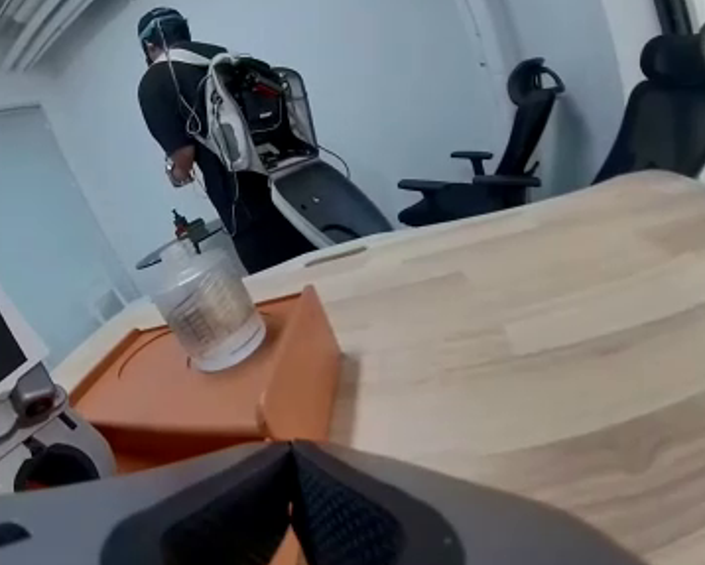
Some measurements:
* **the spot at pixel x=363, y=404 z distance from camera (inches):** 9.0
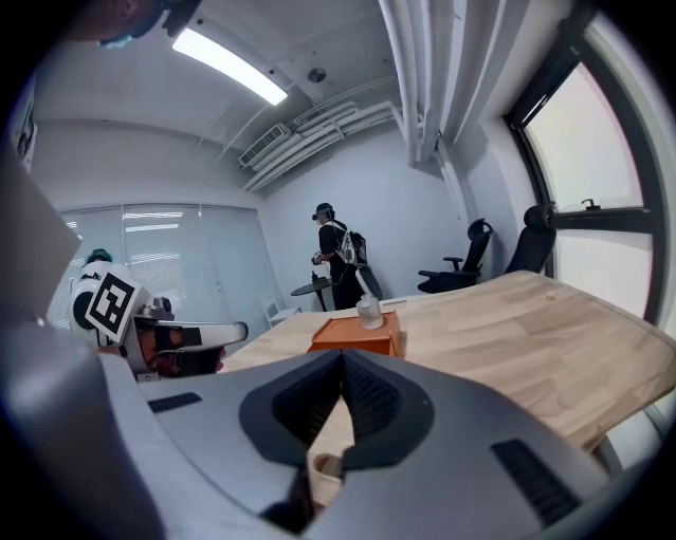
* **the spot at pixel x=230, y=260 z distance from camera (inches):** 85.3
